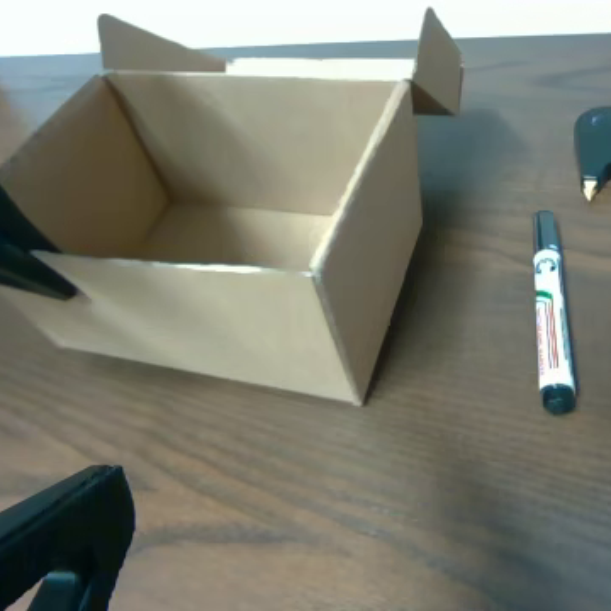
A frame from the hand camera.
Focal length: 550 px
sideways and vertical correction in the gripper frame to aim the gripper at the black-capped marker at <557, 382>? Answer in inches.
right: 3.0 in; down: 2.5 in
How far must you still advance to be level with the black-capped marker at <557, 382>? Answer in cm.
about 13.9 cm
